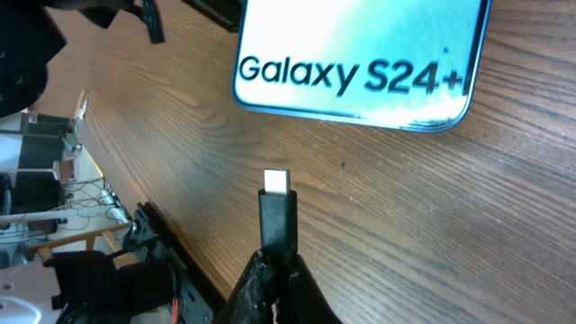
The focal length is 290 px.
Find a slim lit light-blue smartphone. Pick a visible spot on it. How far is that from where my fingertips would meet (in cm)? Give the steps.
Where the fingertips would meet: at (284, 267), depth ≈ 9.5 cm
Slim lit light-blue smartphone: at (361, 62), depth ≈ 8.6 cm
Forward = object depth - fingertip depth = 8.6 - 9.5 = -0.9 cm
Right of the fingertips ≈ 2.3 cm
Down from the fingertips ≈ -6.4 cm
Distance = sqrt(forward^2 + right^2 + down^2) = sqrt((-0.9)^2 + 2.3^2 + (-6.4)^2) = 6.9 cm
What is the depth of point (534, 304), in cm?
18.9
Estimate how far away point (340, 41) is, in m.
0.088
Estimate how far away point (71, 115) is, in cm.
73.0
